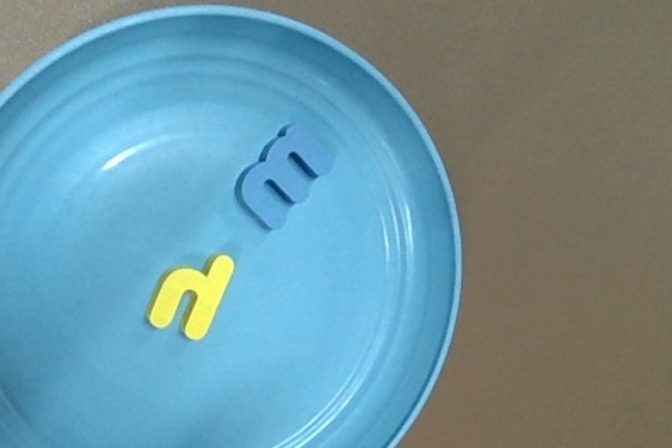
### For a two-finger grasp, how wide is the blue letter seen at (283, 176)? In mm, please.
23 millimetres

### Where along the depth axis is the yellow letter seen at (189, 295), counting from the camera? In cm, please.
Roughly 24.7 centimetres from the viewpoint.

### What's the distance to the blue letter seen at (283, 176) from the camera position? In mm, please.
I'd say 244 millimetres.

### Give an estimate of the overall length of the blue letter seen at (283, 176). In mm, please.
Around 37 millimetres, longest side.

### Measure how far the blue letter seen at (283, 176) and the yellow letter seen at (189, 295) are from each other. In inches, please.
Close to 2.2 inches.

